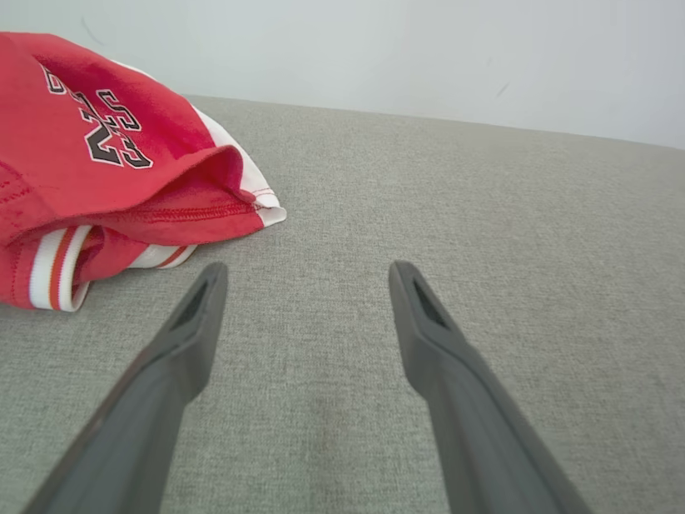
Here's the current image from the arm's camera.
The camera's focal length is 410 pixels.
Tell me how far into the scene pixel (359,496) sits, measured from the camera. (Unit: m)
About 0.141 m.
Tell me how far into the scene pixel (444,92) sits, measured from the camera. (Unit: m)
About 0.571 m.
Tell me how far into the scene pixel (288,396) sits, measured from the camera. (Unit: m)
About 0.159 m.
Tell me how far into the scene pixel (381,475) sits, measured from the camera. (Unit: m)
About 0.147 m.
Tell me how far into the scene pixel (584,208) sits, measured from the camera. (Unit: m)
About 0.292 m.
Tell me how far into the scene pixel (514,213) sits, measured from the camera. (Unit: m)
About 0.272 m.
